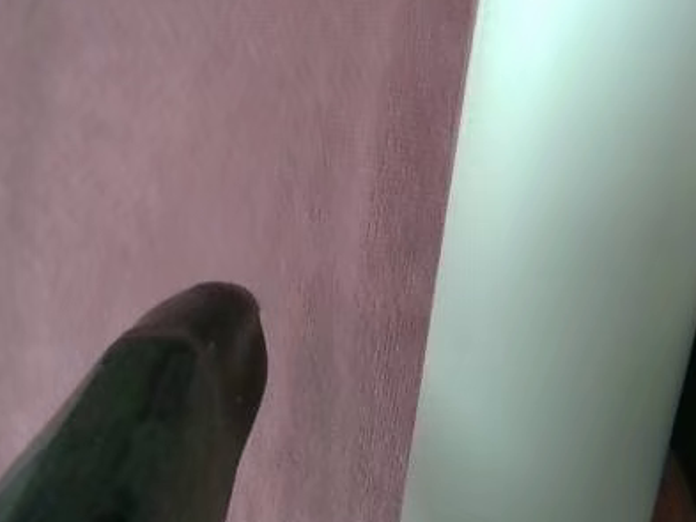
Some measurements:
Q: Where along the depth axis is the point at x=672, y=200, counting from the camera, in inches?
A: 2.9 in
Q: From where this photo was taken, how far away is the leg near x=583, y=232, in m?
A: 0.073 m
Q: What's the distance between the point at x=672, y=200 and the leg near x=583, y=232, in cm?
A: 1.0 cm
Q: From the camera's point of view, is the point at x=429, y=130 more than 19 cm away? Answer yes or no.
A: no
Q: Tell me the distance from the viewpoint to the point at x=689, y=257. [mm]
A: 76 mm
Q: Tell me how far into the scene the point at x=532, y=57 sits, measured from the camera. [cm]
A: 7.4 cm
